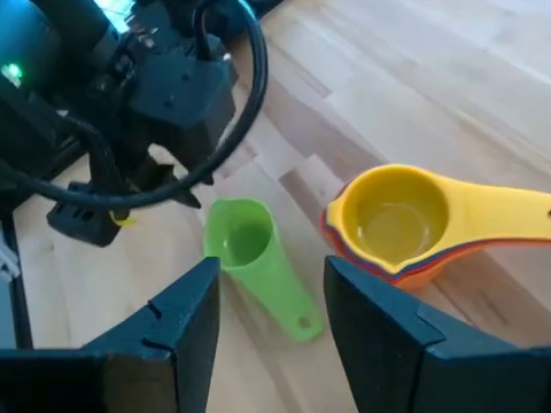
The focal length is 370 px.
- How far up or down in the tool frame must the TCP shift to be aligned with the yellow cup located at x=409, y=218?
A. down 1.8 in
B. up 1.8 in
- A
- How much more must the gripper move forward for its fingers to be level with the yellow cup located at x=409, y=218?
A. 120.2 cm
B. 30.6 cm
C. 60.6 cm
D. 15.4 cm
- D
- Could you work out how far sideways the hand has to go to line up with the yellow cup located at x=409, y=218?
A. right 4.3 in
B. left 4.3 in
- A
